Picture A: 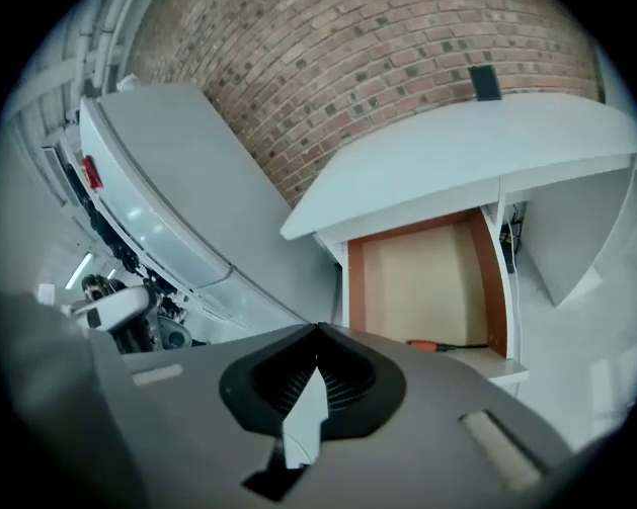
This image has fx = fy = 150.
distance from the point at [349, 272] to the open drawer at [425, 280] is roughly 181 mm
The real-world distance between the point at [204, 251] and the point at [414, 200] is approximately 536 mm.
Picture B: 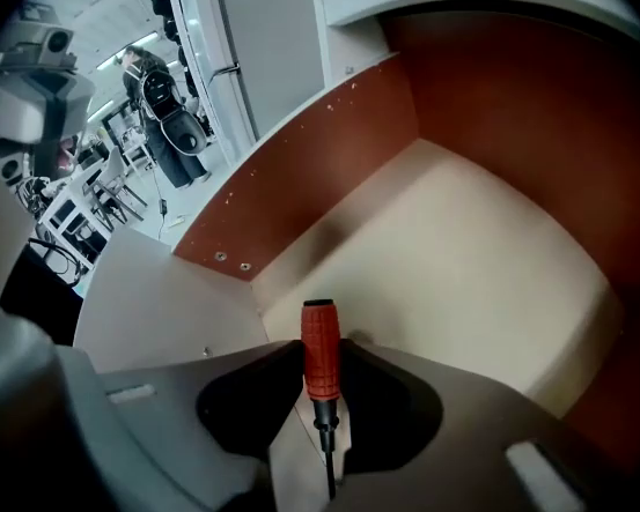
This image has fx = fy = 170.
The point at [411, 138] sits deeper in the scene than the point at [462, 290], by 54 mm.
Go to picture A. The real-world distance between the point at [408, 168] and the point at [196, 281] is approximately 837 mm.
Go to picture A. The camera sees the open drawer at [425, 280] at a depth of 310 mm.
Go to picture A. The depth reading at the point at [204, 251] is 404 mm.
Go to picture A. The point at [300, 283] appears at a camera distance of 772 mm.
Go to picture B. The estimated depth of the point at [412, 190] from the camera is 148 mm.
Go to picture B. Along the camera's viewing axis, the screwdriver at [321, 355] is 98 mm out.
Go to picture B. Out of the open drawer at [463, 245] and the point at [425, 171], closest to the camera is the open drawer at [463, 245].
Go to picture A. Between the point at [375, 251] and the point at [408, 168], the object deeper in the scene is the point at [375, 251].
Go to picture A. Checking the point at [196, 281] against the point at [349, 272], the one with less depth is the point at [349, 272].
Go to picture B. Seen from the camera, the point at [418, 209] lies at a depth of 139 mm.
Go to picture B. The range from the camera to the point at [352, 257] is 154 mm.
